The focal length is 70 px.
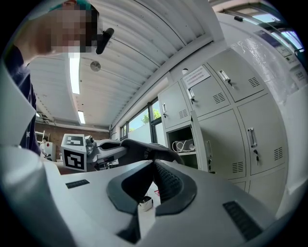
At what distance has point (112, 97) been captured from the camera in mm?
2127

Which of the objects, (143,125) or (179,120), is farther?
(143,125)

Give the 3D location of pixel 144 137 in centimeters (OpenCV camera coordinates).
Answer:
(-27.6, 39.6, 215.8)

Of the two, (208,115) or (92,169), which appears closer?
(92,169)

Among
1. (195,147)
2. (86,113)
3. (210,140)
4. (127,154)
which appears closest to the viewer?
(127,154)

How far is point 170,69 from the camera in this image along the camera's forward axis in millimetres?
1351

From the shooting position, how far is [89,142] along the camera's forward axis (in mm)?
170

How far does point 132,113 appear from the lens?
2664 millimetres

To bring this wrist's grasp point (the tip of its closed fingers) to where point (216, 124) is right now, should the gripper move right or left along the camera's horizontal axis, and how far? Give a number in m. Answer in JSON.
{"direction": "right", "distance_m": 0.403}

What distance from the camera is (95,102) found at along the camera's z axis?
2.157m

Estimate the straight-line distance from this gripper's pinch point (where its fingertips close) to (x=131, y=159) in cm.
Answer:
16.1

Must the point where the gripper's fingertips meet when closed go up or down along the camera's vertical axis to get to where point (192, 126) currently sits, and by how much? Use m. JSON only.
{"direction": "up", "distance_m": 0.041}

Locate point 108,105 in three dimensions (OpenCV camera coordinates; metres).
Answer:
(-1.753, -0.705, 2.514)

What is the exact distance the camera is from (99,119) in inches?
129.03

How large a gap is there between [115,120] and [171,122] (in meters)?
3.756

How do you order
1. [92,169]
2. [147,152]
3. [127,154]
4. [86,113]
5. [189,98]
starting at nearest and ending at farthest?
[92,169], [127,154], [147,152], [189,98], [86,113]

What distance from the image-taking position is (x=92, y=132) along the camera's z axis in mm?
3522

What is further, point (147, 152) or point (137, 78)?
point (137, 78)

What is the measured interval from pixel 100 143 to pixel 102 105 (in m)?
2.928

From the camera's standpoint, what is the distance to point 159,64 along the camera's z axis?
1.388 meters

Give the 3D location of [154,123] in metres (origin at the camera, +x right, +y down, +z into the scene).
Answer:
(-0.001, -0.021, 1.866)

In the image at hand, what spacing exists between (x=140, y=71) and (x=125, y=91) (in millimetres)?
784

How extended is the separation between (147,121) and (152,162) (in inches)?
85.10

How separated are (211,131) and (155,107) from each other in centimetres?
176.5

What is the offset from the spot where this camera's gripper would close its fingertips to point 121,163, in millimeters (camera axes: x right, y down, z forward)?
(-101, 78, 106)

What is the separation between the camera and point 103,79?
1463 millimetres

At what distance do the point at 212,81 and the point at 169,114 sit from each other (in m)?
0.452
